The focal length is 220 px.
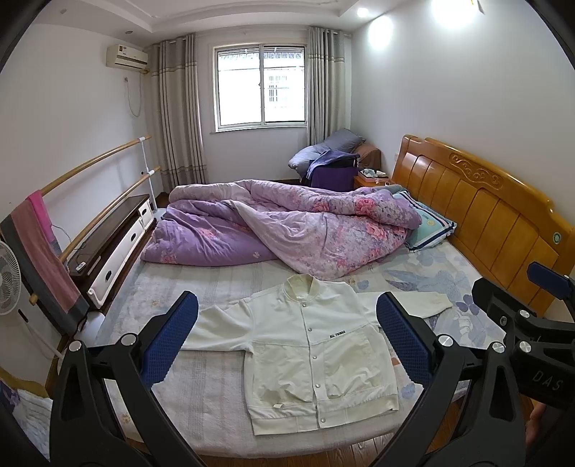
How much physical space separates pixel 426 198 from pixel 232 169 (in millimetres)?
2821

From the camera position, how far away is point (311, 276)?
3.356 ft

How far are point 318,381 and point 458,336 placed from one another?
2.119 ft

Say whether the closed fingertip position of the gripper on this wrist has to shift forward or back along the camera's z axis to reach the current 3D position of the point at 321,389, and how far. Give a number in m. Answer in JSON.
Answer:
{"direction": "forward", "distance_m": 0.434}

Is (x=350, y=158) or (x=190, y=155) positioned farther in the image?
(x=190, y=155)

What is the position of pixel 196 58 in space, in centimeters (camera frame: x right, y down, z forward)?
(-139.0, -263.1, 237.3)

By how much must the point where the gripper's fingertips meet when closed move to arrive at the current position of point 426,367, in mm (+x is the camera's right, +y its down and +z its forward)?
(56, 20, -68)

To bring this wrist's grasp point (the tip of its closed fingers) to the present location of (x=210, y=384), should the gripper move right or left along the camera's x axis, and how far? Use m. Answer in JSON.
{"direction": "left", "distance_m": 0.259}

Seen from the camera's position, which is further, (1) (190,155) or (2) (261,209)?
(1) (190,155)

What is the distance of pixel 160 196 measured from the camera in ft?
10.52

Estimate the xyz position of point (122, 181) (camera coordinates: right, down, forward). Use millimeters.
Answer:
(-2098, -626, 2178)

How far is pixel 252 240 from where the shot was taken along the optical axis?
3.845 feet

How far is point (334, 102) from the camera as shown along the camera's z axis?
9.681 ft

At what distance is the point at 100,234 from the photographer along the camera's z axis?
153.8cm

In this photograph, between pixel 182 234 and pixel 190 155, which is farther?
pixel 190 155

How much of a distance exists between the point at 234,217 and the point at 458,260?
4.670 feet

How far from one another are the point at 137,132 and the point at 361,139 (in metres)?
3.24

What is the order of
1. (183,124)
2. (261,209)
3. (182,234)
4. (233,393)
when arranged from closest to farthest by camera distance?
1. (233,393)
2. (182,234)
3. (261,209)
4. (183,124)

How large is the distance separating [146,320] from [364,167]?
257.1 centimetres

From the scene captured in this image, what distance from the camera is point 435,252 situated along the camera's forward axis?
1.15 meters

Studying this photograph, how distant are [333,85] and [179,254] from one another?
318.5 centimetres

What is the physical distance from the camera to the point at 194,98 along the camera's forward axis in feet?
8.73

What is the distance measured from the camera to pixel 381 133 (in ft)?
7.62

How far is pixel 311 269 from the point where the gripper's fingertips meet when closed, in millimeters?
951

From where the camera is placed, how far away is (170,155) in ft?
9.89

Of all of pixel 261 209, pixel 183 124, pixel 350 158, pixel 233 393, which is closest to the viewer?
pixel 233 393

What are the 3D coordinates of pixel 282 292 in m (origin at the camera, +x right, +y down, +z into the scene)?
(-0.023, 0.277, 0.961)
